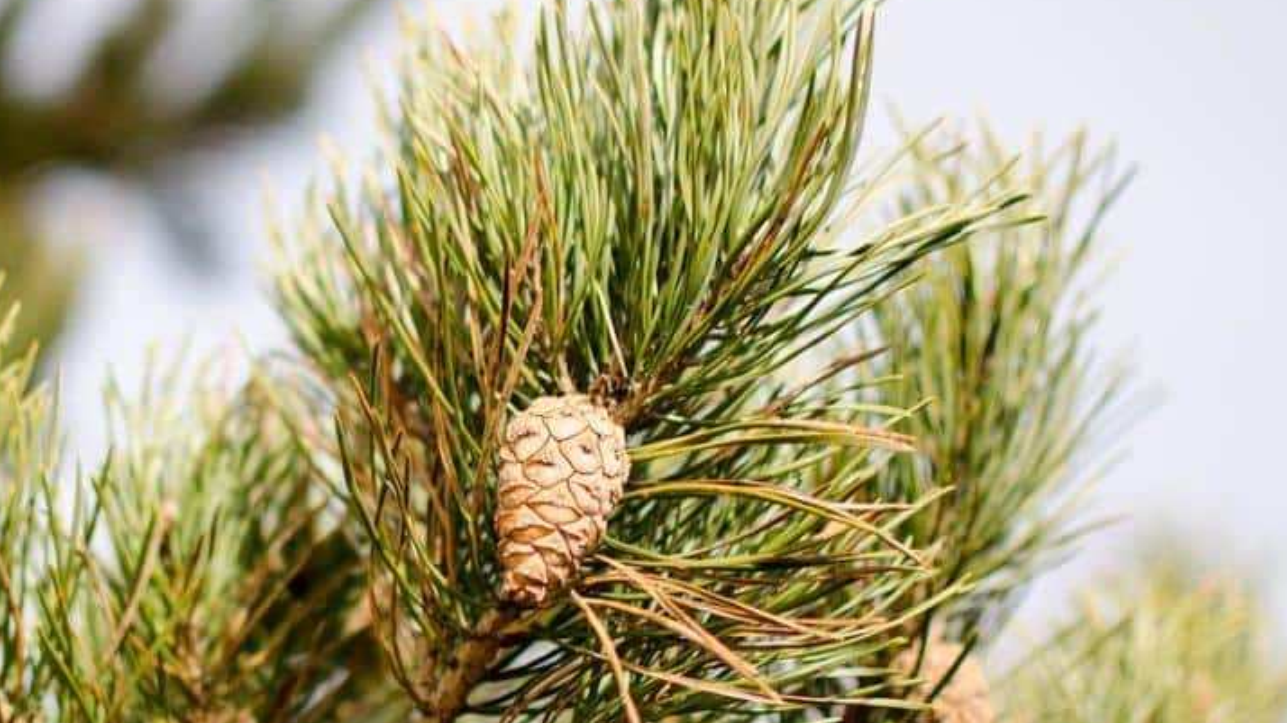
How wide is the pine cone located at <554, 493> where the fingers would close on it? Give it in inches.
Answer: 1.0 inches
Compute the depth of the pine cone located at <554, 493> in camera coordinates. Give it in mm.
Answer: 565 millimeters
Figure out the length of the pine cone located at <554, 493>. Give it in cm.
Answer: 4.6 centimeters
